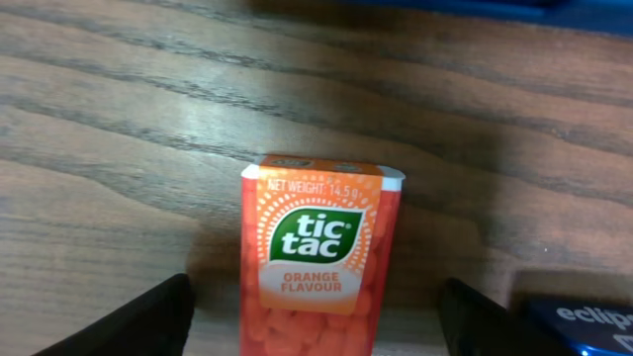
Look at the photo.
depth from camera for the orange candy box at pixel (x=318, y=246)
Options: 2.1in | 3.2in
3.2in
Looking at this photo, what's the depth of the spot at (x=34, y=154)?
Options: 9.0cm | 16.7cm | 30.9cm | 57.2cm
9.0cm
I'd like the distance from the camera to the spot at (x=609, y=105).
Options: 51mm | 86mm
86mm
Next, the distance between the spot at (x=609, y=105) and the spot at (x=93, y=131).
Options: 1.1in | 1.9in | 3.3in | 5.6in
5.6in
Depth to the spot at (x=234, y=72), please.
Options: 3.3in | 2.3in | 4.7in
3.3in
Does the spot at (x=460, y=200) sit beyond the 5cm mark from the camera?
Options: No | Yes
Yes
